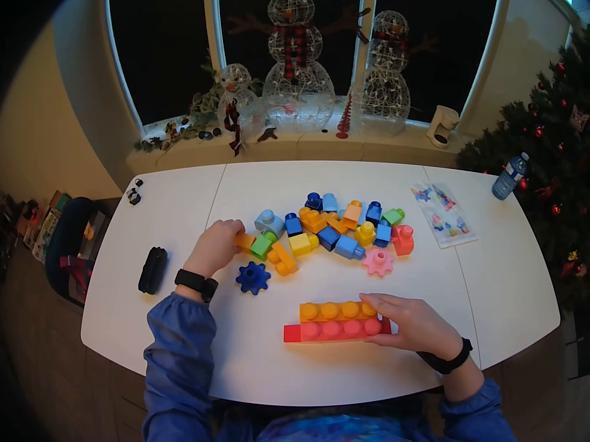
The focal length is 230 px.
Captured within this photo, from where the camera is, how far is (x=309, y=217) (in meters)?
0.448

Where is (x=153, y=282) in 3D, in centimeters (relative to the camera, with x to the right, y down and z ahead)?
(-31.9, 13.1, 42.0)

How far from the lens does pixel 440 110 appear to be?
1086mm

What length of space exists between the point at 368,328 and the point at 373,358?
90 mm

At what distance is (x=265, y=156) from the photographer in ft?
4.308

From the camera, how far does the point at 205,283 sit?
12.82 inches

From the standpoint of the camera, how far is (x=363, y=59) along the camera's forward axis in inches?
39.85

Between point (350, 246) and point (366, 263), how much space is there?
0.165ft

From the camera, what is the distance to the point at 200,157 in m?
1.310

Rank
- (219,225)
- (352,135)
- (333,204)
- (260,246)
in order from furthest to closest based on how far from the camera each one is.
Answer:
(352,135) → (333,204) → (260,246) → (219,225)

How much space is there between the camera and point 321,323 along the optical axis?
12.54 inches

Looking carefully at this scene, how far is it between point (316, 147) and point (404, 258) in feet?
3.289

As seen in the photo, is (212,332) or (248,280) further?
(248,280)

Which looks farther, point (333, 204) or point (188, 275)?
point (333, 204)

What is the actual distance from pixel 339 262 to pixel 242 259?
19.8 cm

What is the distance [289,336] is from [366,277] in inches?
7.31

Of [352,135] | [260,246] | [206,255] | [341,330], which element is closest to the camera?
[341,330]

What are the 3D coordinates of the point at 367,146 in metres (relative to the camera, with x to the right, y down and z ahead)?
(0.425, -0.452, 1.255)

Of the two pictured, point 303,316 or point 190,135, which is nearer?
point 303,316

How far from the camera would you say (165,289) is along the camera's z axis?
422 millimetres

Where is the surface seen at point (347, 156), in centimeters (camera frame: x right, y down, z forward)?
(30.6, -38.7, 129.5)

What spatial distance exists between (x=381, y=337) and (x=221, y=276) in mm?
323

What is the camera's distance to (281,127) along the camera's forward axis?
4.337 ft
